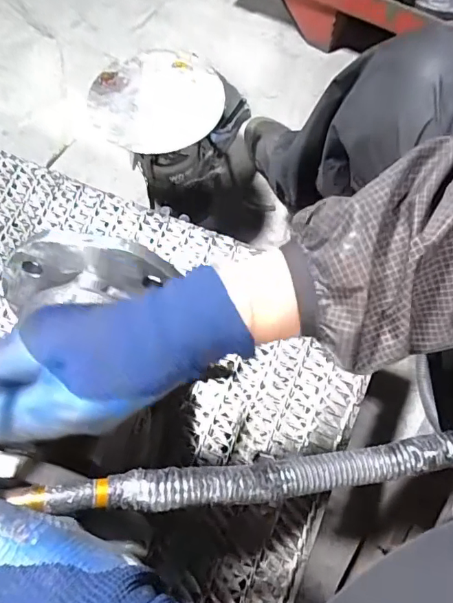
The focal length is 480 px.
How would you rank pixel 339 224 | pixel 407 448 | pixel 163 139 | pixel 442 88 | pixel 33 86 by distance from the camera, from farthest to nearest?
pixel 33 86 > pixel 163 139 > pixel 442 88 > pixel 407 448 > pixel 339 224

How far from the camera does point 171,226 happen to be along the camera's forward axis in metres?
0.57

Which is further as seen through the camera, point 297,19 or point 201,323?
point 297,19

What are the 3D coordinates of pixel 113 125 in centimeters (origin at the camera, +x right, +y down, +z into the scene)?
(-13.5, -21.1, 58.4)

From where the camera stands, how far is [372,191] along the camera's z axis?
9.05 inches

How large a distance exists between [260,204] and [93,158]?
0.30 metres

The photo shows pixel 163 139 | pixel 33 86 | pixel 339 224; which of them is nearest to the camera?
pixel 339 224

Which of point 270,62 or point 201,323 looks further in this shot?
point 270,62

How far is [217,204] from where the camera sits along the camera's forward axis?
2.515 feet

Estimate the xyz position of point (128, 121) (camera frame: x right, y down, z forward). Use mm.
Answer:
(-119, -217, 589)

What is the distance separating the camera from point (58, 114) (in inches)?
35.59

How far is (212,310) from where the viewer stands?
0.24 m

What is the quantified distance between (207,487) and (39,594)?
9.4 cm

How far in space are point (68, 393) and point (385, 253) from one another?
6.61 inches

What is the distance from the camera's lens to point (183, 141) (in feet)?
1.92

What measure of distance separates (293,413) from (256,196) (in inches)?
18.27

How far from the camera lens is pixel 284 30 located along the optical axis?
985 millimetres

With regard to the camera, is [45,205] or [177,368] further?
[45,205]

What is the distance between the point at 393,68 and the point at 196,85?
29.1 centimetres

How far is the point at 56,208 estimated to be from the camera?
591 mm

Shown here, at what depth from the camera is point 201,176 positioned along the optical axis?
2.306 ft

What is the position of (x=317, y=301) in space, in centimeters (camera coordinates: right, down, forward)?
(4.7, 0.0, 24.4)

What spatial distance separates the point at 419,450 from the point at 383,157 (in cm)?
24.3
